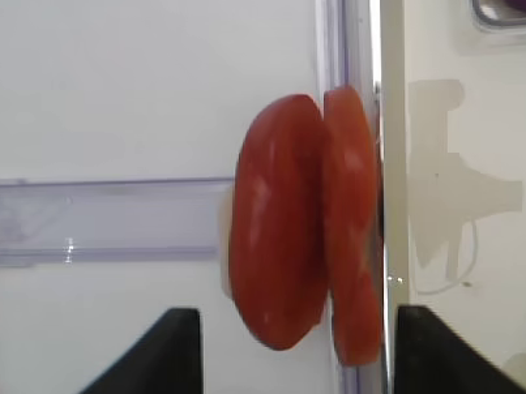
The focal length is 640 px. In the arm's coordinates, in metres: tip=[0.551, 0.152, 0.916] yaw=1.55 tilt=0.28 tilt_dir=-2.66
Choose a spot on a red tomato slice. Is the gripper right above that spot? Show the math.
Red tomato slice: at (276, 239)
Spot straight below the gripper: (328, 265)
Error right in the image ≈ -0.016 m
Error up in the image ≈ 0.008 m
Image right, in the arm's axes = (cos(yaw), sin(yaw)) = (cos(1.55), sin(1.55)) = (0.021, 1.000)
Image up, in the arm's axes = (-sin(yaw), cos(yaw)) = (-1.000, 0.021)
Move = error right · image right + error up · image up = -0.016 · (0.021, 1.000) + 0.008 · (-1.000, 0.021) = (-0.008, -0.016) m
Target = tip + move = (0.551, 0.152) + (-0.008, -0.016) = (0.543, 0.136) m
Length of the move = √((-0.008)² + (-0.016)²) = 0.018 m
Lined up (within 0.02 m)? 0.018 < 0.02, so yes
